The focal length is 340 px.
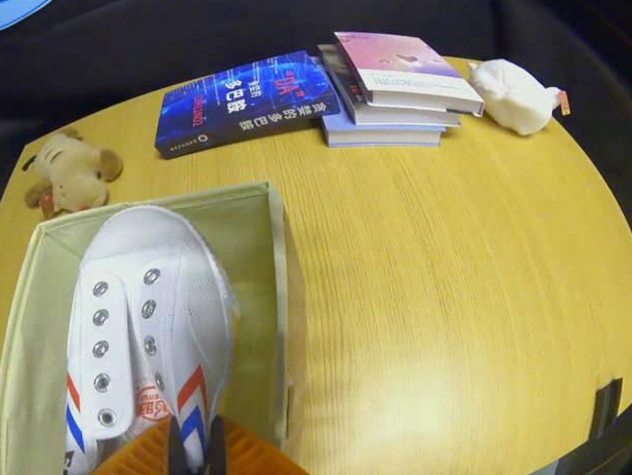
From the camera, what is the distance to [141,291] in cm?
13.9

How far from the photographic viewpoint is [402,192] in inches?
16.12

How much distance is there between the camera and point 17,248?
417 millimetres

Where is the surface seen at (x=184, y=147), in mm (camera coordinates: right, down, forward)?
(-176, -154, 442)

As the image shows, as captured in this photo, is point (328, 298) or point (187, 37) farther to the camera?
point (187, 37)

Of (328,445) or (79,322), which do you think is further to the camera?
(328,445)

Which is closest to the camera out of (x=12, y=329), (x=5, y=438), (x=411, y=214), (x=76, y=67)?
(x=5, y=438)

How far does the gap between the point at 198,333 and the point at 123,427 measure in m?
0.058

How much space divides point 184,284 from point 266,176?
30.8 centimetres

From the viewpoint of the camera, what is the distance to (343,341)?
306 millimetres

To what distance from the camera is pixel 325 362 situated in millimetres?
294

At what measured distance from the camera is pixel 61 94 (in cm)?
55.0

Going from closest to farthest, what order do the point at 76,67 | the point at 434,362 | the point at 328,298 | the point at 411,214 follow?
the point at 434,362, the point at 328,298, the point at 411,214, the point at 76,67

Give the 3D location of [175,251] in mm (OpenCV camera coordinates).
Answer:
(-67, 7, 153)

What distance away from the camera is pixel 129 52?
0.533 meters

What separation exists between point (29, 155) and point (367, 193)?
0.762 metres

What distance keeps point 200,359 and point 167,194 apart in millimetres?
356

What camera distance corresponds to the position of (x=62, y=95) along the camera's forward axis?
0.554 metres

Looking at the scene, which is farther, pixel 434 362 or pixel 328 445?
pixel 434 362

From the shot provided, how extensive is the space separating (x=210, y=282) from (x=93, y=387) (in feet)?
0.256

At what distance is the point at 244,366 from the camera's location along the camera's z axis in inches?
11.19

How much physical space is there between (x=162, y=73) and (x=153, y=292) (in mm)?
692

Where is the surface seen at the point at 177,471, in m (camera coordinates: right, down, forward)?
(-0.038, 0.086, 0.077)
